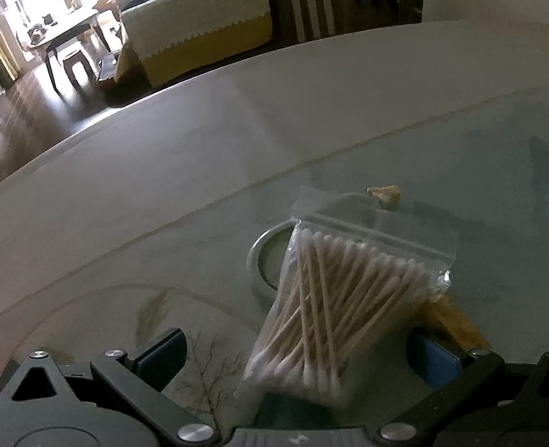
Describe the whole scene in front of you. A clear plastic bag full of cotton swabs rests on a pale surface with a curved edge, with a ring-shaped object and a few brownish pieces partly hidden behind it. My dark gripper fingers show at the bottom of the view. Beyond the surface there is a dim room with a dark floor and some furniture.
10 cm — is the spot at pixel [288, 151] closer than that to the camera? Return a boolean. False
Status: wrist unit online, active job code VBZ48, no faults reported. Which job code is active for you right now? The active job code is VBZ48.
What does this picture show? It shows a clear bag of cotton swabs on a pale, curved-edged surface, with a black gripper in the foreground and a room behind.
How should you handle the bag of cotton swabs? Grip gently, without crushing the swabs.
